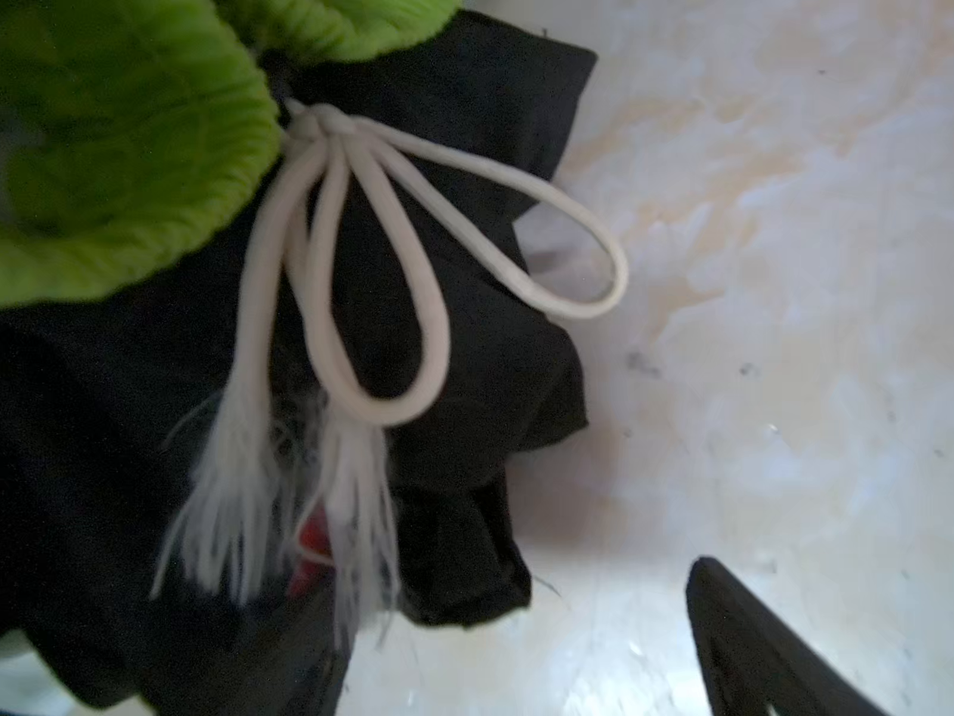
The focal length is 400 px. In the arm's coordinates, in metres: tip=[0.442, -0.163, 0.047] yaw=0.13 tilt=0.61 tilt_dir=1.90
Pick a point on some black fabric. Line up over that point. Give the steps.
Black fabric: at (71, 386)
Going straight down, the gripper lands at: (525, 565)
Gap right in the picture ≈ -0.089 m
Gap up in the picture ≈ 0.043 m
Picture right, in the arm's axes = (cos(yaw), sin(yaw)) = (cos(0.13), sin(0.13)) = (0.992, 0.130)
Picture up, in the arm's axes = (-sin(yaw), cos(yaw)) = (-0.130, 0.992)
Move = gap right * picture right + gap up * picture up = -0.089 * (0.992, 0.130) + 0.043 * (-0.130, 0.992) = (-0.094, 0.031) m
Target = tip + move = (0.442, -0.163) + (-0.094, 0.031) = (0.348, -0.132) m
Length of the move = sqrt((-0.094)^2 + 0.031^2) = 0.099 m
Lined up already (within 0.02 m)? 0.099 >= 0.02, so no
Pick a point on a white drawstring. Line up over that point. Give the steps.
White drawstring: at (337, 145)
Going straight down, the gripper lands at: (525, 565)
Gap right in the picture ≈ -0.034 m
Gap up in the picture ≈ 0.088 m
Picture right, in the arm's axes = (cos(yaw), sin(yaw)) = (cos(0.13), sin(0.13)) = (0.992, 0.130)
Picture up, in the arm's axes = (-sin(yaw), cos(yaw)) = (-0.130, 0.992)
Move = gap right * picture right + gap up * picture up = -0.034 * (0.992, 0.130) + 0.088 * (-0.130, 0.992) = (-0.045, 0.083) m
Target = tip + move = (0.442, -0.163) + (-0.045, 0.083) = (0.397, -0.080) m
Length of the move = sqrt((-0.045)^2 + 0.083^2) = 0.094 m
Lined up already (within 0.02 m)? 0.094 >= 0.02, so no
